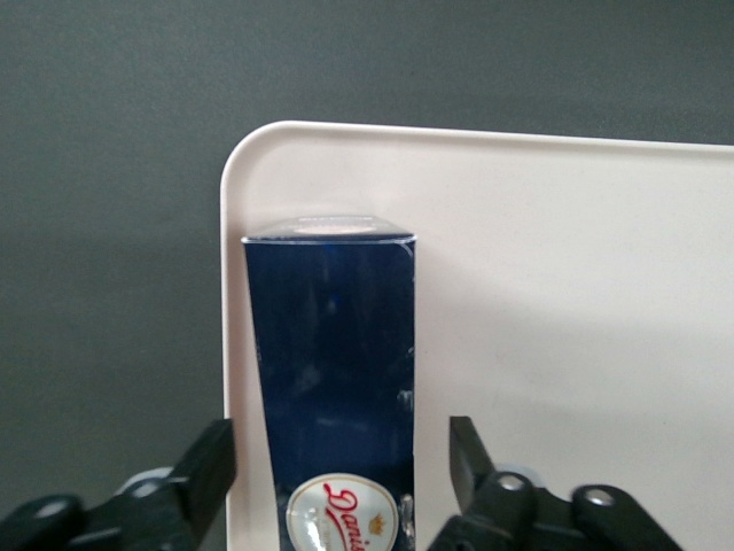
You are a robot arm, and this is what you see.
Q: At which pixel can you see the cookie box, and how far away, in inches?
A: column 332, row 367, 4.3 inches
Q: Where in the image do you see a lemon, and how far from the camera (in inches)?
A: No lemon visible
Q: Please say if the pale pink tray at column 574, row 287 is on the left or right of the tool.
A: Right
